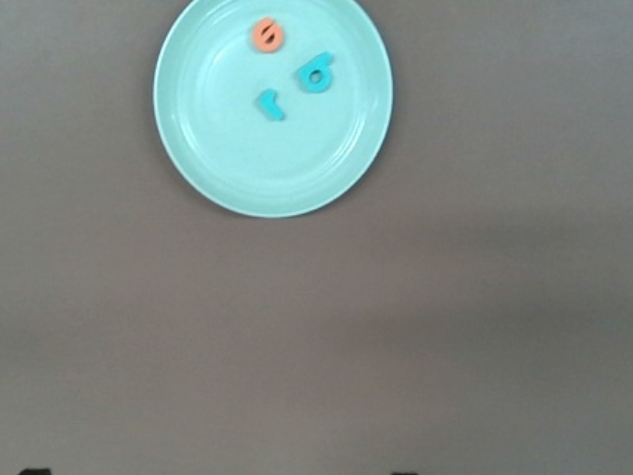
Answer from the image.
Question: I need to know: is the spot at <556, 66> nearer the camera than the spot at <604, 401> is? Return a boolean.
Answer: True

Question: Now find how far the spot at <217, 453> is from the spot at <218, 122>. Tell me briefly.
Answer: About 0.339 m apart.

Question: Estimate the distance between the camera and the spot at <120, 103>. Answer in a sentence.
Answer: It's 0.498 m away.

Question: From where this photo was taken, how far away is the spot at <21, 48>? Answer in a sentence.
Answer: That's 0.481 m.

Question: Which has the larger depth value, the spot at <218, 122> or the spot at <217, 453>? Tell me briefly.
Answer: The spot at <217, 453>.

